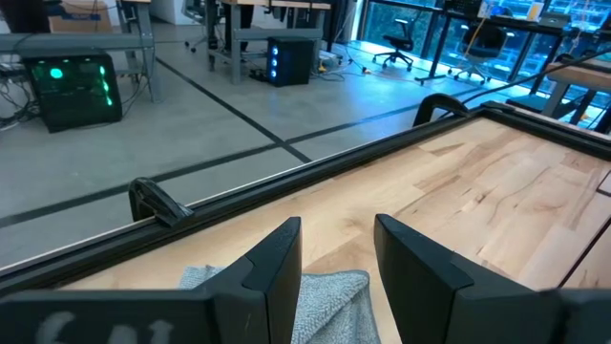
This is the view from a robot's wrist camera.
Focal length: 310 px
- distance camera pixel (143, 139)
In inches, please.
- 86.3 inches
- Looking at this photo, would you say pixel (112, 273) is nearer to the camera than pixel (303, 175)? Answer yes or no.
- yes
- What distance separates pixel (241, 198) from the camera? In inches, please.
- 13.3 inches
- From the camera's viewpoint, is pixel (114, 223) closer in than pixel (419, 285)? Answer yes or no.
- no
